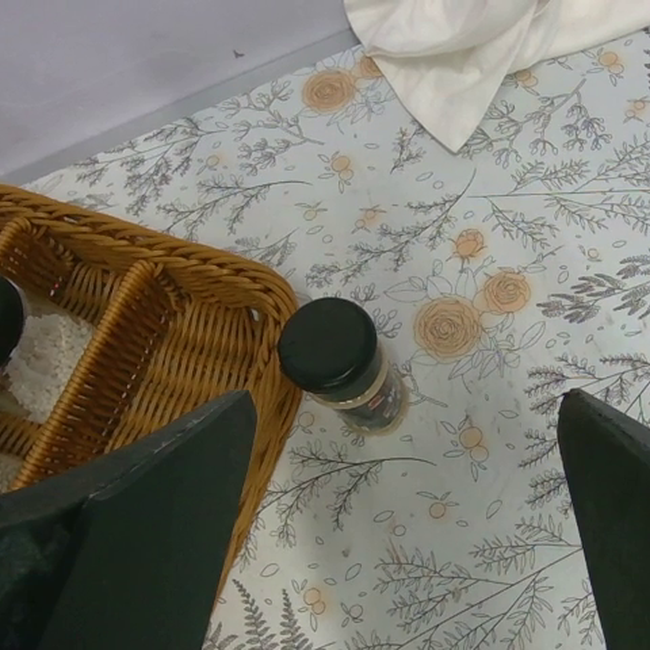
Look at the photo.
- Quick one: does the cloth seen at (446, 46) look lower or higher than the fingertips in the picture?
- In the picture, the cloth seen at (446, 46) appears higher than the fingertips.
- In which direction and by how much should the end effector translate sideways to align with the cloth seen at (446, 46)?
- It comes to 2.6 centimeters to the right.
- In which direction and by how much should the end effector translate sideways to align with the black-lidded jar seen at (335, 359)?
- It comes to 2.8 centimeters to the left.
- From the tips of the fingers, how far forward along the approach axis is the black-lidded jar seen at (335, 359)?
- 6.0 centimeters in the pointing direction.
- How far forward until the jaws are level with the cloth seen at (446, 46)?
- About 30.5 centimeters.
